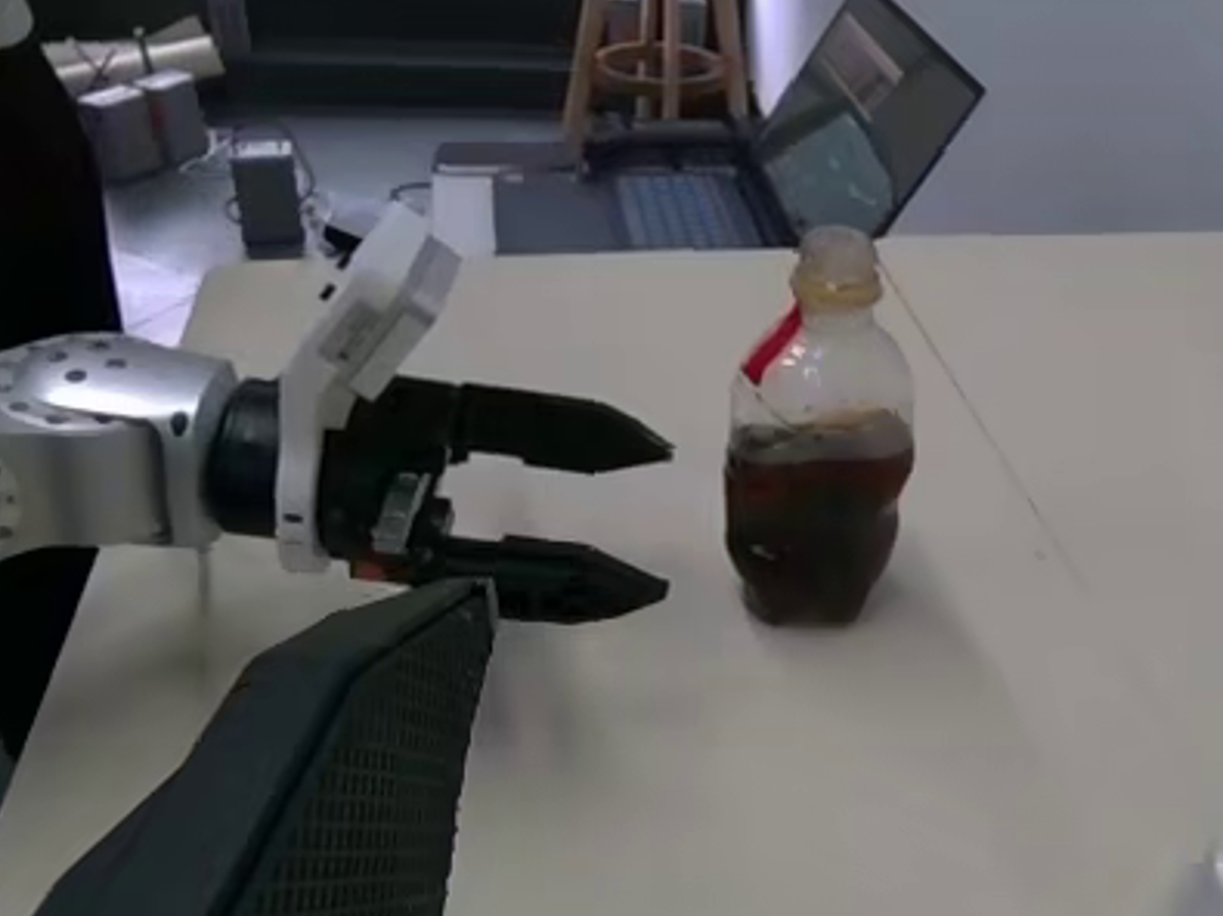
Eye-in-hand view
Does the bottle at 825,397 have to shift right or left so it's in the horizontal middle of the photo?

left

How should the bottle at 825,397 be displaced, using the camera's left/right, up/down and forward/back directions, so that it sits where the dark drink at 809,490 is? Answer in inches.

0.2 in left, 1.2 in down, 0.5 in forward

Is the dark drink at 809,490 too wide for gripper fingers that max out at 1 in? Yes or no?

yes

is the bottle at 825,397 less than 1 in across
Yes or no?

no

